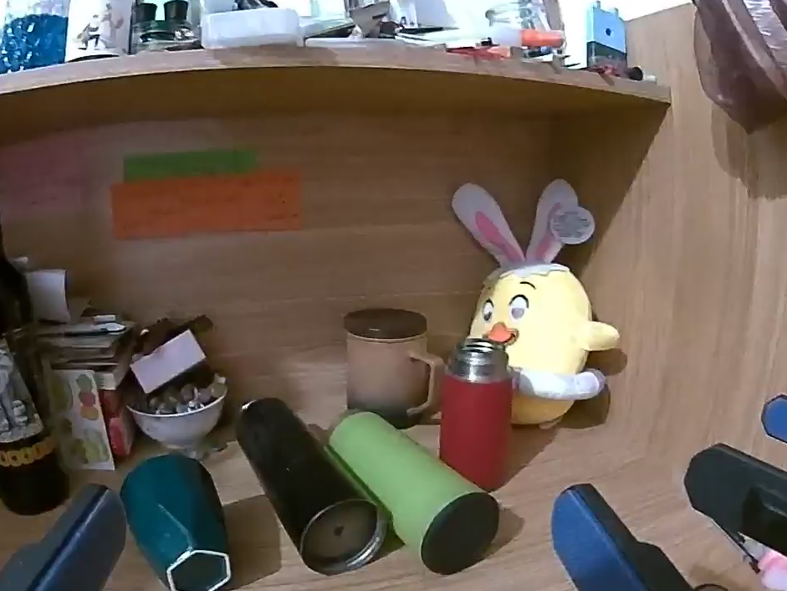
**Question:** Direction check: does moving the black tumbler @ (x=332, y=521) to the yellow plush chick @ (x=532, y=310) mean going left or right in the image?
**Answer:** right

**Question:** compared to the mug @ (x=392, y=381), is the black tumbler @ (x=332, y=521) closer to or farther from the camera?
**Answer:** closer

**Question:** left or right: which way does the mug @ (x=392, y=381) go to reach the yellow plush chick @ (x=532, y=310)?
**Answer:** right

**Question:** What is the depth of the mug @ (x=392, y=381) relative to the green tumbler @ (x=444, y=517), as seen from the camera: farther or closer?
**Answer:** farther

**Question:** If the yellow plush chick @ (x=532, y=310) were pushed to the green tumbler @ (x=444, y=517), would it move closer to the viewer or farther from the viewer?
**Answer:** closer

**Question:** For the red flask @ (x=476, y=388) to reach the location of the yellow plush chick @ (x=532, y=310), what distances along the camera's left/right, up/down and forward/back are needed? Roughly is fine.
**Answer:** right by 9 cm / up by 7 cm / forward by 10 cm

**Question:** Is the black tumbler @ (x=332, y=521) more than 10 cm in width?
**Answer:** no

